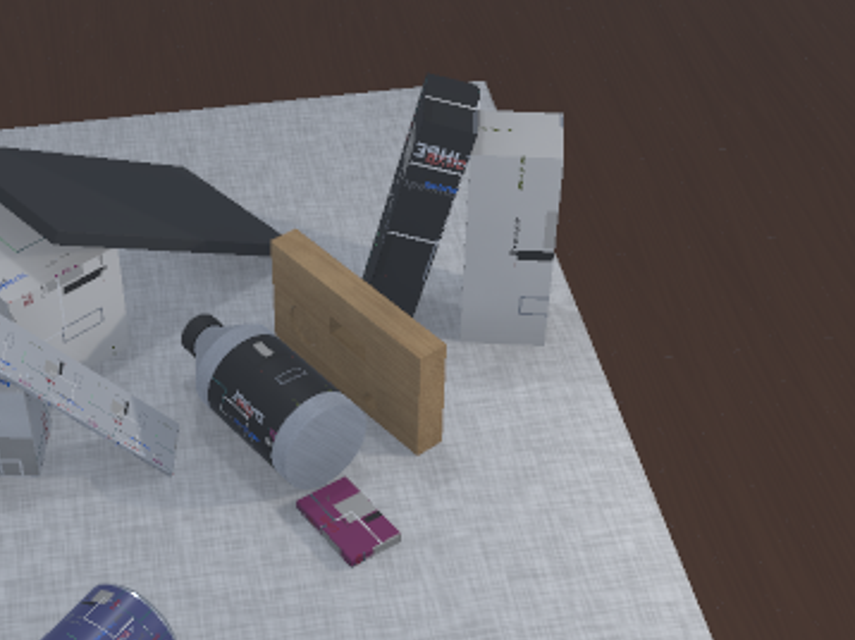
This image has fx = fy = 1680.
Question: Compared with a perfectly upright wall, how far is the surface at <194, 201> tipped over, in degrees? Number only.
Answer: 59

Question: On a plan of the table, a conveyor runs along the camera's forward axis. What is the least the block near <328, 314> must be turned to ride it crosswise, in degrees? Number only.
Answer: 49

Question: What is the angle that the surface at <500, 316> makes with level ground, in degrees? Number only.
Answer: 90

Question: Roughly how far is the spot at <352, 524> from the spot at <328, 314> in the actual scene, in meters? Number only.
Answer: 0.153

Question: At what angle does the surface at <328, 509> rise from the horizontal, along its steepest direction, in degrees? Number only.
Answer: 1

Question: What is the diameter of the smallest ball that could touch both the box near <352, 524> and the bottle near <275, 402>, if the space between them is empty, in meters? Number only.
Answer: 0.006

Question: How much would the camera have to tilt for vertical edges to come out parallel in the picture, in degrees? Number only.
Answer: 41

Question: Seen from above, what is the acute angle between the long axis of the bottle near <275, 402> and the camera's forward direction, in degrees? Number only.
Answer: 42

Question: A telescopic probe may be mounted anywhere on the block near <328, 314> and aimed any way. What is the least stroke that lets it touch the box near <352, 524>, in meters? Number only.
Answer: 0.053

